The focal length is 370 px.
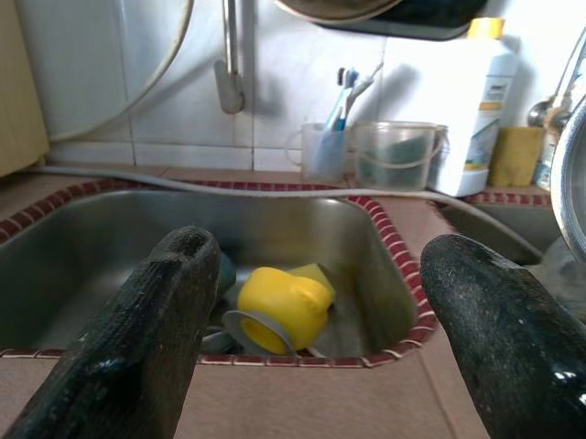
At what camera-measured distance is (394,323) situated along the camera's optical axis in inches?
13.27

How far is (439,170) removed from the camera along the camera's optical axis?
1.686ft

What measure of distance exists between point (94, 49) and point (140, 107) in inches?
3.70

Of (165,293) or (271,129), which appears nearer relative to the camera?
(165,293)

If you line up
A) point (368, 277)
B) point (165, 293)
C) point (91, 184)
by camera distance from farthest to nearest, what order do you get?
point (91, 184) > point (368, 277) > point (165, 293)

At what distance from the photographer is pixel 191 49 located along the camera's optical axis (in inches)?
20.46

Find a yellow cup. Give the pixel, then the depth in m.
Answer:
(280, 306), 0.392 m

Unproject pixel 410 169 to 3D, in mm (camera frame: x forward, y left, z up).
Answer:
(478, -148, 62)

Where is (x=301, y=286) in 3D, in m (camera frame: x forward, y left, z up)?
(0.390, -0.005, -0.073)

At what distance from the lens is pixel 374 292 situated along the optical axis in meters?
0.41

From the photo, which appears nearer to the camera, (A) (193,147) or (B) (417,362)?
(B) (417,362)

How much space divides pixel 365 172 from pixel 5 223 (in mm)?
413

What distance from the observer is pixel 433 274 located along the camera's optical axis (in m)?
0.10

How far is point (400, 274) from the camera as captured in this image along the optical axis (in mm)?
340

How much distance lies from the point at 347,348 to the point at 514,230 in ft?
1.02

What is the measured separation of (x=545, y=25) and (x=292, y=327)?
540mm

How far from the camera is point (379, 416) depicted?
189 mm

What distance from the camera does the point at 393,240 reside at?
1.272 ft
